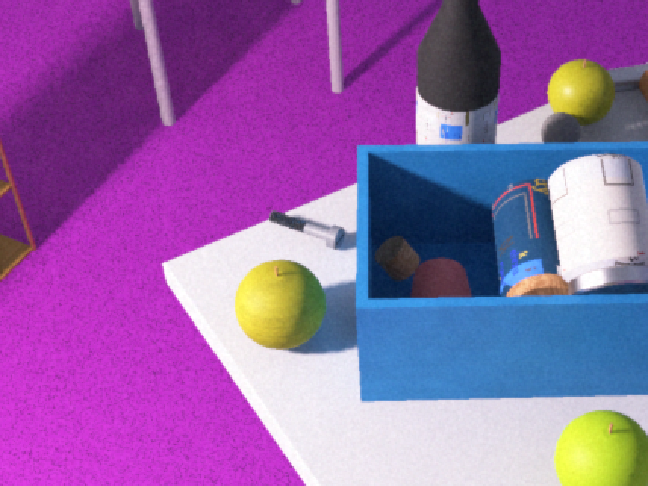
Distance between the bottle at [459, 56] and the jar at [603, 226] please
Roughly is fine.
0.21 m.
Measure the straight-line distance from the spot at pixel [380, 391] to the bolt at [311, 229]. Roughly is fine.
0.21 m.
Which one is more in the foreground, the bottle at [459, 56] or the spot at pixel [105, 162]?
The bottle at [459, 56].
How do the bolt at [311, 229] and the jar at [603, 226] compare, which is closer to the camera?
The jar.
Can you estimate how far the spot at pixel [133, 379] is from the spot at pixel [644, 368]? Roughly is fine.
1.26 m.
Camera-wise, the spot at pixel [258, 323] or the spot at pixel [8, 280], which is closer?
The spot at pixel [258, 323].
